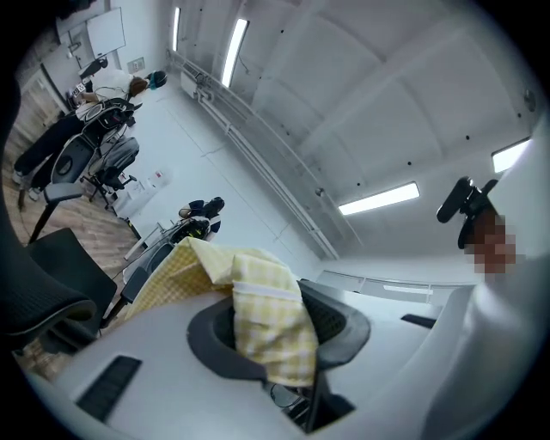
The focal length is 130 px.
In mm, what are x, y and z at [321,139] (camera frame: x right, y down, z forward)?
(934, -1581, 2244)

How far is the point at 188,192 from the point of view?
2215mm

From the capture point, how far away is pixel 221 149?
2.630 meters

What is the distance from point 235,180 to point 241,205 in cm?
58.7

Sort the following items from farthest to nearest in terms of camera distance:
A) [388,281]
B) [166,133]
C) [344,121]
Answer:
[166,133]
[344,121]
[388,281]

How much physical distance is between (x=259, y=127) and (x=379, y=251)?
365.8 centimetres

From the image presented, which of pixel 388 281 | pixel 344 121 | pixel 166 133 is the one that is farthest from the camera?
pixel 166 133

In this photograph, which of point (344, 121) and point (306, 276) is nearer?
point (344, 121)

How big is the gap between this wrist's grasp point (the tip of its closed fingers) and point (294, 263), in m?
2.981

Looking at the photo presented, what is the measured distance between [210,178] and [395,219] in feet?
12.692

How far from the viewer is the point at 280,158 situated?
113.14 inches

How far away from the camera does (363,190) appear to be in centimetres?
236.4

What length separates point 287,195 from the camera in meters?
2.526

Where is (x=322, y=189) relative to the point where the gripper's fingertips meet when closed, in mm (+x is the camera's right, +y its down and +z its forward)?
(796, -558, 1953)

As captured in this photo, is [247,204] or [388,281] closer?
[388,281]

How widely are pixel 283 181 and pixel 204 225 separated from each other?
1981 mm

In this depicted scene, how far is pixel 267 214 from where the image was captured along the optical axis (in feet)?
9.288

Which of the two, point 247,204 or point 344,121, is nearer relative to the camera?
point 344,121

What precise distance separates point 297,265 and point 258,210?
1564 millimetres

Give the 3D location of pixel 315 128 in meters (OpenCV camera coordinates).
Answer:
(0.813, -1.797, 2.186)

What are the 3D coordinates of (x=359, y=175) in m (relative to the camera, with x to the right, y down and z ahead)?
(1.691, -0.874, 2.241)

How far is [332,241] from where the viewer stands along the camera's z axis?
120.25 inches

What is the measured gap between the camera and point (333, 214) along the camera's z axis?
9.504 ft

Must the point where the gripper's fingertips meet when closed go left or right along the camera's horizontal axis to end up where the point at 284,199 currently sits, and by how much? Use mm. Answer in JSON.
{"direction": "right", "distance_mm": 204}

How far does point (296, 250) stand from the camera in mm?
2984

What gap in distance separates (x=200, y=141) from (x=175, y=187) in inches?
48.27

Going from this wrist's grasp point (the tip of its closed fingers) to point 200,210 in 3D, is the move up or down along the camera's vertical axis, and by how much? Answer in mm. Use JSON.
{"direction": "up", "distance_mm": 160}
